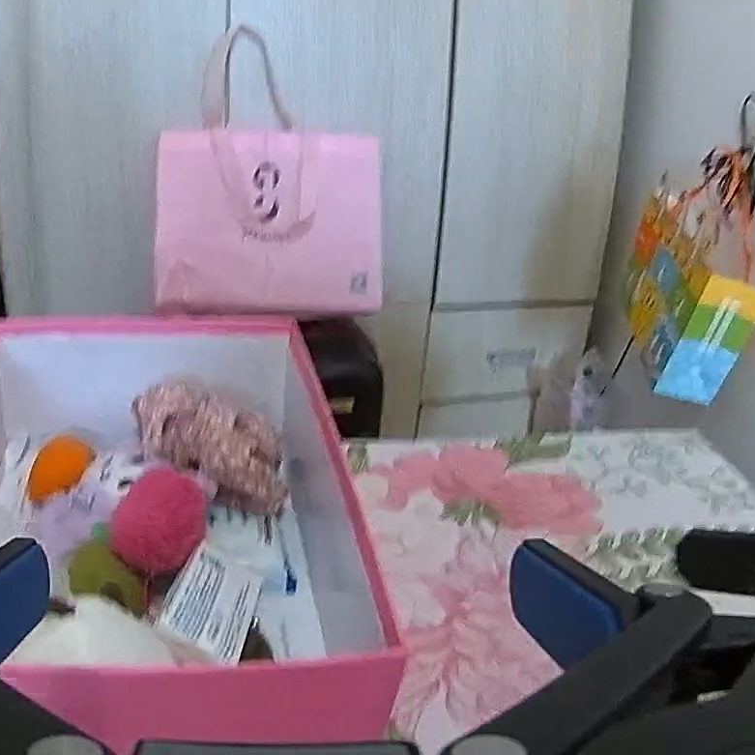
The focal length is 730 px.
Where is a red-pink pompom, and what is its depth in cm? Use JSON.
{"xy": [159, 520], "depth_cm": 36.0}
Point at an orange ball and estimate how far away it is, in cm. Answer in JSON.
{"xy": [62, 458], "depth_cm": 45.0}
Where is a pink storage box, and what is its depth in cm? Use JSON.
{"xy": [35, 376], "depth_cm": 47.4}
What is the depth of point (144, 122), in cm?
101.0
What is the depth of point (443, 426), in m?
1.356
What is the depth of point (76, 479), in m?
0.440
